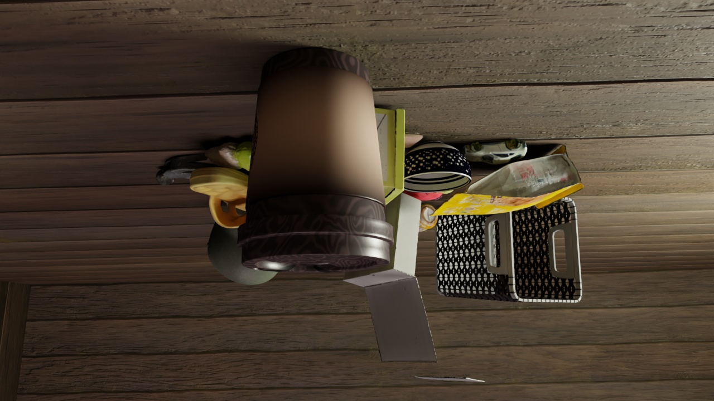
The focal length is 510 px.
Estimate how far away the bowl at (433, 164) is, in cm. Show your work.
Endpoints: (404, 167), (470, 167)
Physical size ≈ 10.9 cm
Size in the image = 470 - 404 = 66 px
Depth = focal length * physical size / size in the image = 510 * 10.9 / 66 = 84.2 cm
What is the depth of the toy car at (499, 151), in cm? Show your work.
Endpoints: (464, 155), (527, 150)
Physical size ≈ 10.6 cm
Size in the image = sqrt((527 - 464)^2 + (155 - 150)^2) = 63 px
Depth = focal length * physical size / size in the image = 510 * 10.6 / 63 = 85.8 cm
